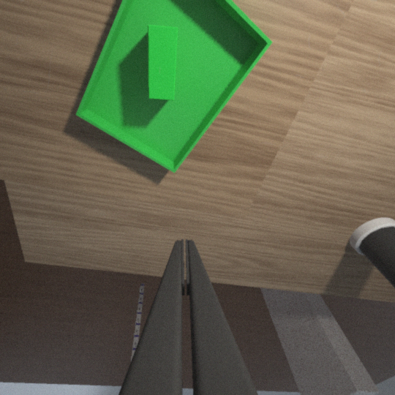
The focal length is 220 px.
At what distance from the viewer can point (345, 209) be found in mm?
442

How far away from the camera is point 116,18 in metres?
0.215

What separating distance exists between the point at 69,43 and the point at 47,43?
0.026 meters

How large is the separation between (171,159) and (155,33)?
16.2 cm

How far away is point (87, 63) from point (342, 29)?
30.9cm

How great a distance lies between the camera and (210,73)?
279mm

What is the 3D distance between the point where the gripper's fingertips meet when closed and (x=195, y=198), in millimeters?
285

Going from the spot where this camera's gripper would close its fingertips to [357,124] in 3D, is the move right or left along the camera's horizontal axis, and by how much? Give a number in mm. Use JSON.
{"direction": "right", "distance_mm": 241}

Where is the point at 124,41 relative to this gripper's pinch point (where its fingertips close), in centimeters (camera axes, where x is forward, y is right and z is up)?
(14.3, -8.1, 20.6)

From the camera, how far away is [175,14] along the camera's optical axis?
0.242 meters

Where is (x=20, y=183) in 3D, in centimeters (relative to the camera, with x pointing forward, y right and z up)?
(33.4, -29.5, 2.4)

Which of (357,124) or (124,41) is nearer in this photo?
(124,41)

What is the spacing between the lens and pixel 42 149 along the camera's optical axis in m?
0.307

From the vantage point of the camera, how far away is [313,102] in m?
0.319

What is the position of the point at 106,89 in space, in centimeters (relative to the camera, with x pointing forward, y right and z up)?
(27.3, -12.0, 14.1)

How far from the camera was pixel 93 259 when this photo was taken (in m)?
0.452

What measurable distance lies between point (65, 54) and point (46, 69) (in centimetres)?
3.2

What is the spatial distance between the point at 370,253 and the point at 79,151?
1.821 ft

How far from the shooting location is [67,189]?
35.0 cm

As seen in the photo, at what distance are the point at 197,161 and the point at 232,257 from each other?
0.824ft

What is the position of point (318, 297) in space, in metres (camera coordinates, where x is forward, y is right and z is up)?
(1.475, 0.766, -0.642)

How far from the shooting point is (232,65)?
0.910 feet

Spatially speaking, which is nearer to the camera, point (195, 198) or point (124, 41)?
point (124, 41)
